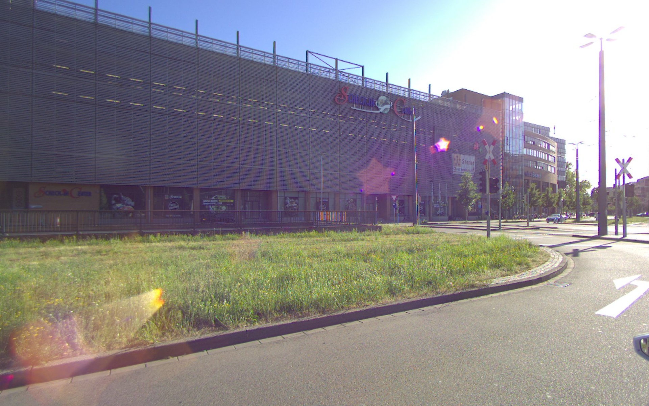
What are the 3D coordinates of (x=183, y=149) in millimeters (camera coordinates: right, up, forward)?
(-17938, 6777, 41638)

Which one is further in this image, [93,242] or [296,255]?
[93,242]

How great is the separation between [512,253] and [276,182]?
40.5 m

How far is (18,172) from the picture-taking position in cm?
3366

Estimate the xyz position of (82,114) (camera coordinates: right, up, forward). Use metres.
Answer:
(-26.94, 9.62, 36.67)

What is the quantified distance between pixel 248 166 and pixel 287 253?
3752cm

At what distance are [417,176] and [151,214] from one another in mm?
44341

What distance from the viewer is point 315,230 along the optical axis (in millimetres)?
20366

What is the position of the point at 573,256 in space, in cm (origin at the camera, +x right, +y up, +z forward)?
(826, -163, 1115)

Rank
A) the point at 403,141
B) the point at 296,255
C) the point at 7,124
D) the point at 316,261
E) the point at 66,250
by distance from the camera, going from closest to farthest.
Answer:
the point at 316,261
the point at 296,255
the point at 66,250
the point at 7,124
the point at 403,141

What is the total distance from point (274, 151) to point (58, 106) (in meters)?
24.7

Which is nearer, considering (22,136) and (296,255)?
(296,255)

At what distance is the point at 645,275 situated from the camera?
7674mm

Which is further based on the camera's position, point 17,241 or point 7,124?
point 7,124

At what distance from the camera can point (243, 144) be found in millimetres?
45298

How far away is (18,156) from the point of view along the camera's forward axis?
3444 centimetres

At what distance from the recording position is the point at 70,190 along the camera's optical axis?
3629 cm

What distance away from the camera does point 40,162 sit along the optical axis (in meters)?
34.5

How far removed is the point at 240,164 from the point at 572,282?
42329 mm

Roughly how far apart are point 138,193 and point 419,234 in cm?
3429

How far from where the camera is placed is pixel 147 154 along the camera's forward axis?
130 feet

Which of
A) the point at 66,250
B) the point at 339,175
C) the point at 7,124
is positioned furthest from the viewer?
the point at 339,175

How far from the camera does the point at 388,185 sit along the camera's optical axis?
5884 cm
